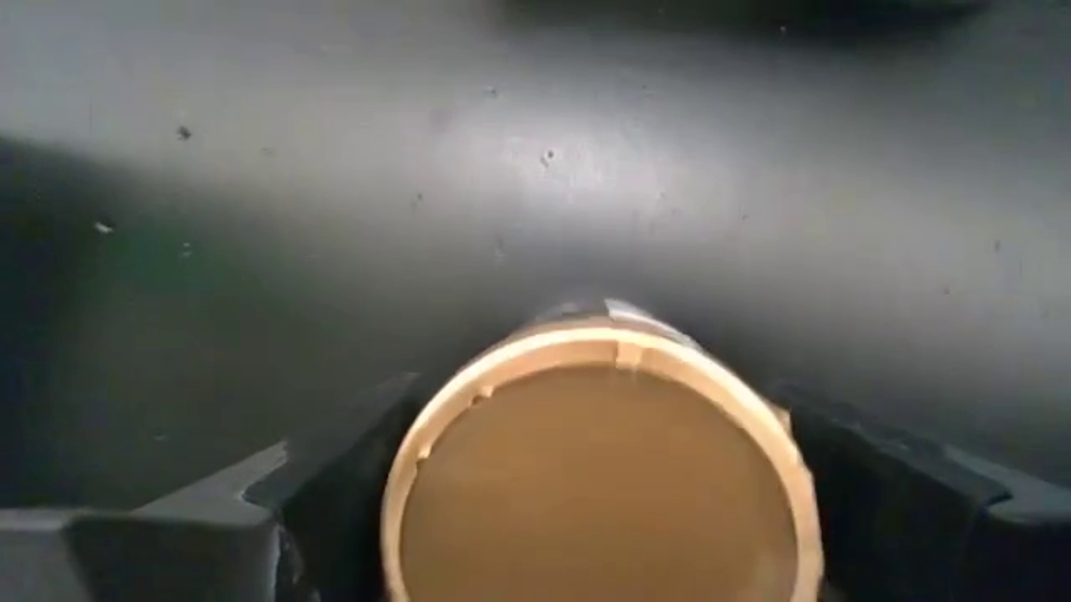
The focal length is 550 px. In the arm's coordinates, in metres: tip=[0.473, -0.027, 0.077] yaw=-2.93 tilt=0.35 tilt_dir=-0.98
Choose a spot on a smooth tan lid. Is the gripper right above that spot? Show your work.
Smooth tan lid: pixel (586, 487)
Going straight down, the gripper lands at: (596, 399)
Gap right in the picture ≈ 0.000 m
Gap up in the picture ≈ -0.007 m
Picture right, in the arm's axes = (cos(yaw), sin(yaw)) = (cos(-2.93), sin(-2.93)) = (-0.978, -0.210)
Picture up, in the arm's axes = (-sin(yaw), cos(yaw)) = (0.210, -0.978)
Move = gap right × picture right + gap up × picture up = 0.000 × (-0.978, -0.210) + (-0.007) × (0.210, -0.978) = (-0.001, 0.007) m
Target = tip + move = (0.473, -0.027) + (-0.001, 0.007) = (0.472, -0.020) m
Distance to move = √((-0.001)² + 0.007²) = 0.007 m
Lined up (within 0.02 m)? 0.007 < 0.02, so yes
